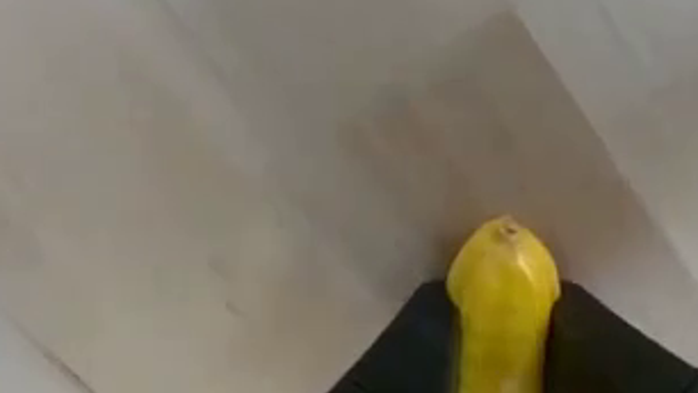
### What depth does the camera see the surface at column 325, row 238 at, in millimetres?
110

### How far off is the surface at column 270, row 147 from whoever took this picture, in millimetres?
105

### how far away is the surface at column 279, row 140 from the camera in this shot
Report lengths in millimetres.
105

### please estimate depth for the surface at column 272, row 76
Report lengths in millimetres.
102

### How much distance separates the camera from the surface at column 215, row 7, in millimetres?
99

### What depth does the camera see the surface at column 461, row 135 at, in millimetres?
100

